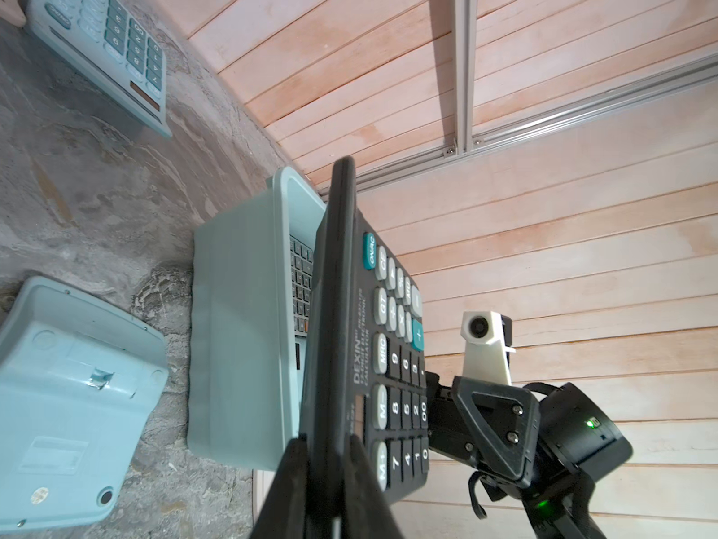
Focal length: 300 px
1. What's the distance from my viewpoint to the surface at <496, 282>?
~71.1 centimetres.
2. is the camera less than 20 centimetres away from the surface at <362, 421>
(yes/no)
Yes.
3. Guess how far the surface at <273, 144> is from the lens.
~59.2 centimetres.
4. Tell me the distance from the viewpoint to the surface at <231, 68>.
~48.6 centimetres.
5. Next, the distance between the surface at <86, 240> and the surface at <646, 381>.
~86.3 centimetres.
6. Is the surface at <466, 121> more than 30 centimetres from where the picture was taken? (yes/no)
Yes.
